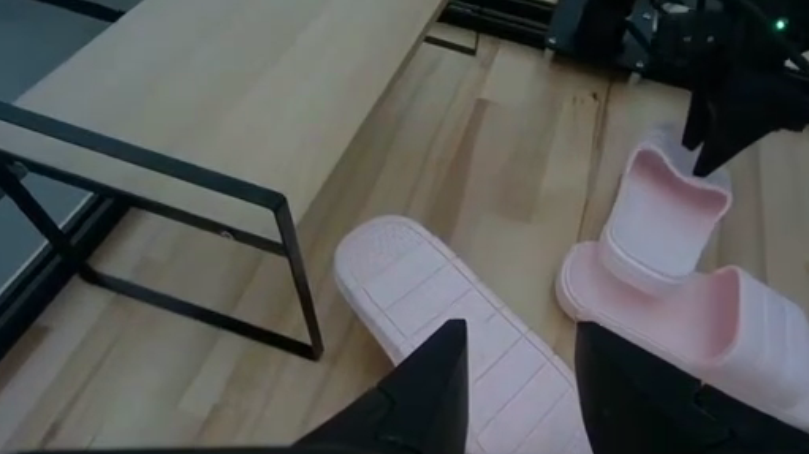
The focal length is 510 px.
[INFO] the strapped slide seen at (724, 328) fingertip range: 33.8 cm
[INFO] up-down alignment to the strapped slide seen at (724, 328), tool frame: down 12.7 cm
